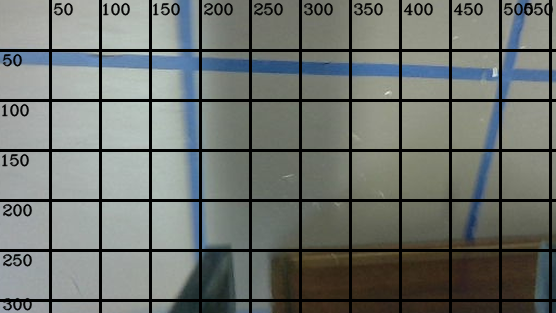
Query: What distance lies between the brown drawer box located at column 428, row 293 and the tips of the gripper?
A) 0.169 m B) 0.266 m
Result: B)
